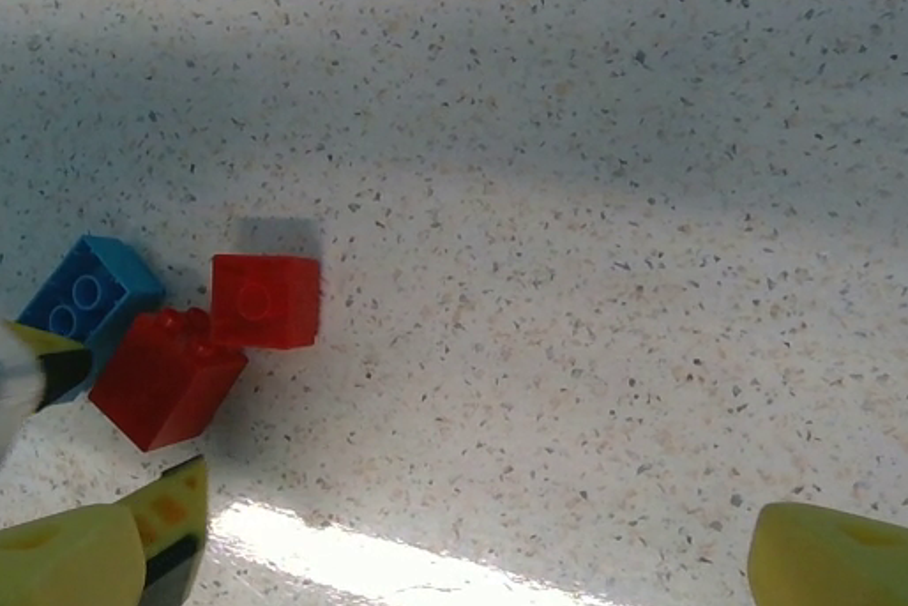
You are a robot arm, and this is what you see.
If you pan a magnifier upward starting at the photo's bottom edge, which of the red lego at (166, 380) or the blue brick at (103, 283) does it pass over first?
Answer:
the red lego
If a spotlight crossed the photo starting at the left edge, would it light the red lego at (166, 380) after or before lighting the centre?
Answer:
before
